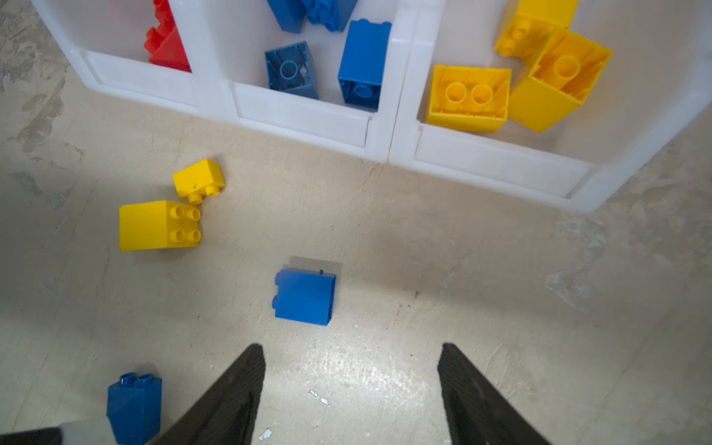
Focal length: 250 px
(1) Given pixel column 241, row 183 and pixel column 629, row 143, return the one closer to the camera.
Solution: pixel column 629, row 143
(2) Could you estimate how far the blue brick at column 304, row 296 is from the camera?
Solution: about 17.6 centimetres
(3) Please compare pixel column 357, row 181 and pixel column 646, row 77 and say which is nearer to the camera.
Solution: pixel column 646, row 77
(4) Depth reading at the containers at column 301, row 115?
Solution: about 15.9 centimetres
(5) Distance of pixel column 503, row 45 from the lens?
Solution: about 17.1 centimetres
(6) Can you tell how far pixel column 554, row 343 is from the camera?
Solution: about 16.8 centimetres
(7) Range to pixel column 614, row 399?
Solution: about 16.1 centimetres
